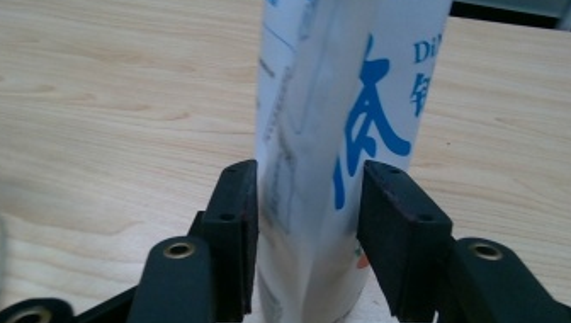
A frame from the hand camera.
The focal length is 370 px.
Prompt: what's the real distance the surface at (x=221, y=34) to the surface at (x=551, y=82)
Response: 291 mm.

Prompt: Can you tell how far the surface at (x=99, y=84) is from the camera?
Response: 297 mm.

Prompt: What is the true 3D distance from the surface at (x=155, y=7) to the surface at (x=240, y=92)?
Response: 186 mm.

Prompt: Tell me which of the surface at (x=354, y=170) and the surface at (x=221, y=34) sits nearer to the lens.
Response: The surface at (x=354, y=170).

